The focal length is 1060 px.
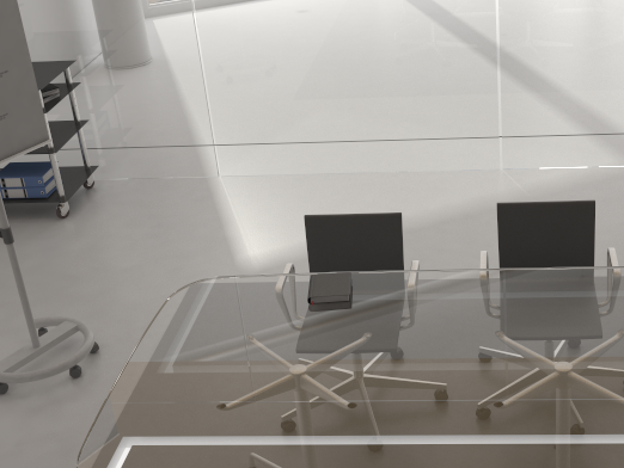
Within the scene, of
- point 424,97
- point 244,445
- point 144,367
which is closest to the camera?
point 244,445

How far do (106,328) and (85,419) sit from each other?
0.79m

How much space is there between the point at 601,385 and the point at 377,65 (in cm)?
370

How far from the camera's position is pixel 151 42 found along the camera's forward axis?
6853 millimetres

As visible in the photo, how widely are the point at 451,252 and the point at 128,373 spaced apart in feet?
8.42

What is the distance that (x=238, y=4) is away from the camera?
6645 millimetres

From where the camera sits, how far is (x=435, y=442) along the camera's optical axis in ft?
10.5

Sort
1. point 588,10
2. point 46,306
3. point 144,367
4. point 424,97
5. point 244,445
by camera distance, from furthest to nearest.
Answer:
point 424,97 > point 588,10 > point 46,306 > point 144,367 > point 244,445

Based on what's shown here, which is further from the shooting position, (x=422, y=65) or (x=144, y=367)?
(x=422, y=65)

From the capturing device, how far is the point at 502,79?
656 cm

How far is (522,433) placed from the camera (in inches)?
125

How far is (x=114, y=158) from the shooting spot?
7264 mm

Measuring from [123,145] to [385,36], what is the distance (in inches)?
75.4

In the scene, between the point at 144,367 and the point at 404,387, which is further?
the point at 144,367

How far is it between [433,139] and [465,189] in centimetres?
43

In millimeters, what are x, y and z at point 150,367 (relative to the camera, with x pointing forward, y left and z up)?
(3767, 559, -464)

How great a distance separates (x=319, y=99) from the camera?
6.83 m

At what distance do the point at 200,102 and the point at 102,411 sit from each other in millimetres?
3711

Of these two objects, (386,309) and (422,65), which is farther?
(422,65)

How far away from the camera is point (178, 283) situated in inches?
231

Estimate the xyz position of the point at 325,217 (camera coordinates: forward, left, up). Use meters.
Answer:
(4.56, -0.06, 0.07)

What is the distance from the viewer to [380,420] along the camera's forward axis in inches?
131

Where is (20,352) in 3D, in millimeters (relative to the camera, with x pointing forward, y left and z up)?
(5185, 1365, -563)
